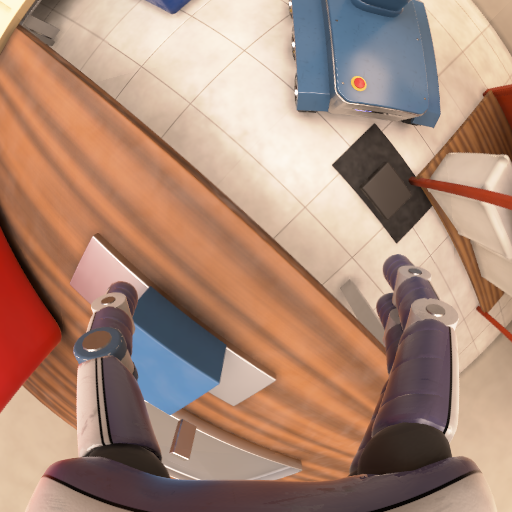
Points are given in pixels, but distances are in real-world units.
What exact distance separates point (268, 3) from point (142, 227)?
3.561 ft

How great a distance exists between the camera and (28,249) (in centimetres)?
23.6

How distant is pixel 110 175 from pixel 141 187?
3.7 cm

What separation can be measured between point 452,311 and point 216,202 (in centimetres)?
19.3

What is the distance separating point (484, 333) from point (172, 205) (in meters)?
2.011

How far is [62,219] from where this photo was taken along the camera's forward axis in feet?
0.729

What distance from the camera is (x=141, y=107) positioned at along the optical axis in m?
0.814

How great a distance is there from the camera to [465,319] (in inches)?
44.59

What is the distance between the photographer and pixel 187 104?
2.674ft

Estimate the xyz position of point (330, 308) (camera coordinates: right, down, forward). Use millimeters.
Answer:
(77, 55, 250)

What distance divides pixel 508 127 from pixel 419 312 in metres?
1.499

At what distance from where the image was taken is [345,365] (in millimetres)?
279

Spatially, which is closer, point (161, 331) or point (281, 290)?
point (161, 331)

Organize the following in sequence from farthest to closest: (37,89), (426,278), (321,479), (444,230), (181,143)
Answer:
(444,230) > (181,143) > (321,479) > (37,89) > (426,278)

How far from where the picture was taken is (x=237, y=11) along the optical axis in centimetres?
66.5

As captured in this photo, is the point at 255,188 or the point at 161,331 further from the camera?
the point at 255,188

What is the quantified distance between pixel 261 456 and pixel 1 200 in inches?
22.04

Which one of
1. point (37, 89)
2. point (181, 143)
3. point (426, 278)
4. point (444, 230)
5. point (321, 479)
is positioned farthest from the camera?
point (444, 230)

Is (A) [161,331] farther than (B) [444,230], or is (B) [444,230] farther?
(B) [444,230]

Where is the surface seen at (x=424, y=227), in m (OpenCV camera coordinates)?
(0.759, -0.128, 0.955)

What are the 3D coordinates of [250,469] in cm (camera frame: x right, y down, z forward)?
(-1.1, 44.3, 39.1)

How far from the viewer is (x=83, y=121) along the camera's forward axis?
7.34 inches

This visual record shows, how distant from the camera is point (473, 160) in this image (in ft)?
1.949
